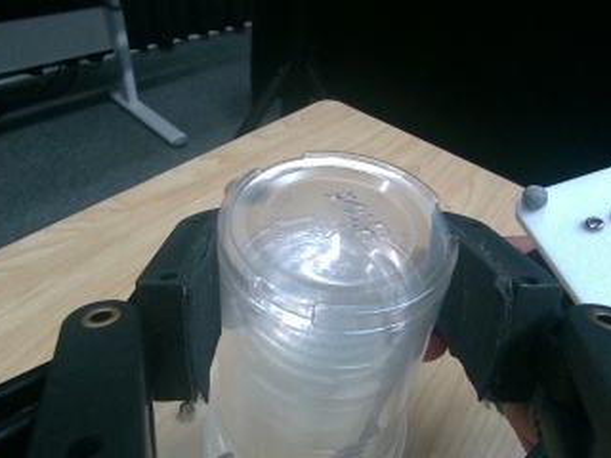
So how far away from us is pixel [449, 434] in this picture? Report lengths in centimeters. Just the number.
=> 27.9
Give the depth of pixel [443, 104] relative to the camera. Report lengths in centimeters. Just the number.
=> 110.3
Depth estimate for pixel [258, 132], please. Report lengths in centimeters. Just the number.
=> 53.5
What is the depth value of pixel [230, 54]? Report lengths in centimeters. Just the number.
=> 224.2
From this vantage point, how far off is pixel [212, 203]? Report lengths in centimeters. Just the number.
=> 42.5
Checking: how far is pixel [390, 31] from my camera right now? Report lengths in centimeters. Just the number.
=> 114.0
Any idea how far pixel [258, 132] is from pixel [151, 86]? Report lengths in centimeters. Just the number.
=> 157.1
